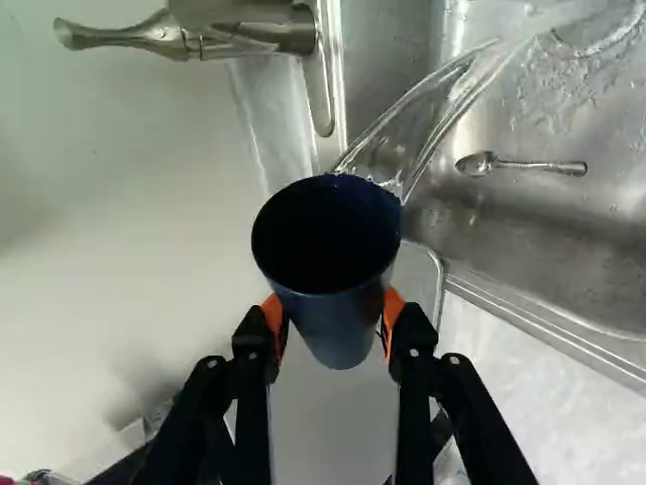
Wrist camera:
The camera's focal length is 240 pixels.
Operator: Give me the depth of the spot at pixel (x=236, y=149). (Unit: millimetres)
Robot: Approx. 426 mm
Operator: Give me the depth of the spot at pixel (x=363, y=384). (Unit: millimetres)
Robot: Approx. 405 mm
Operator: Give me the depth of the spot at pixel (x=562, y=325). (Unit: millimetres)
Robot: Approx. 239 mm
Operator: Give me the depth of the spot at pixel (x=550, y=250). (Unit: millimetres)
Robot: Approx. 303 mm
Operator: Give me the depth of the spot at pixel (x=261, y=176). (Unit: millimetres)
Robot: Approx. 453 mm
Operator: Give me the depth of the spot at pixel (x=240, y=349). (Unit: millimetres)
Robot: Approx. 122 mm
